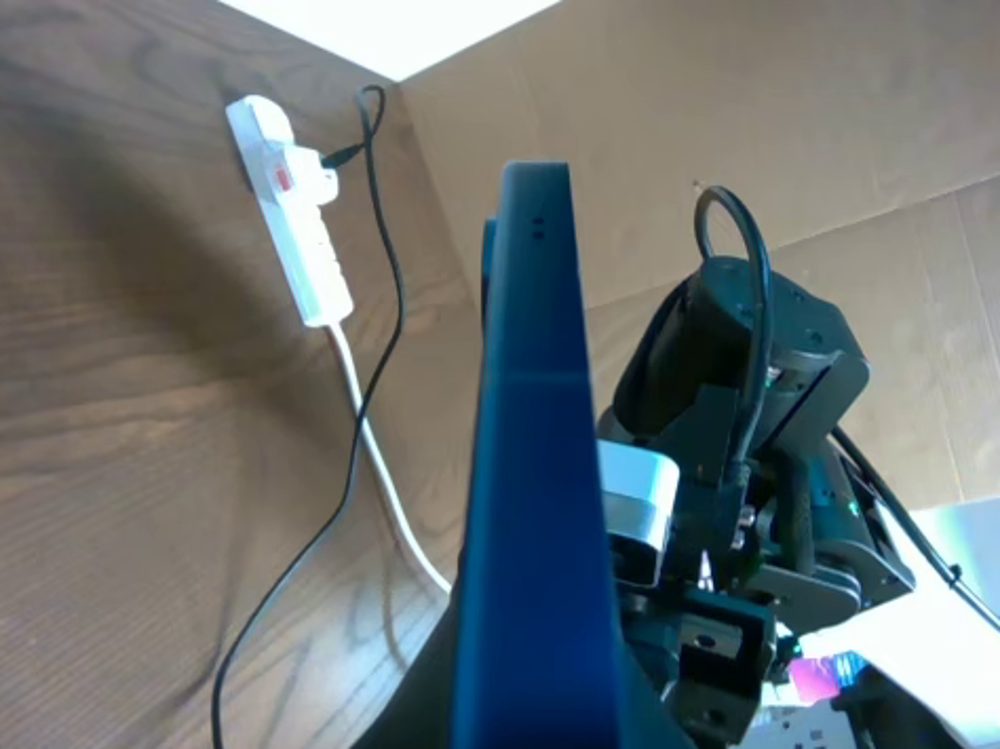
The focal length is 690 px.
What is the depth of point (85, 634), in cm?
35.1
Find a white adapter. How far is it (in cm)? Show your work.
Pixel: (294, 186)
Endpoints: (262, 97), (344, 315)
Span in the image = sqrt((344 - 262)^2 + (315 - 97)^2) = 233 px
Actual span ≈ 20.2 cm
Depth = focal length * actual span / span in the image = 690 * 20.2 / 233 = 59.8 cm
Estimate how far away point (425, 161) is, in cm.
101.7
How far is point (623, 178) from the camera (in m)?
0.931
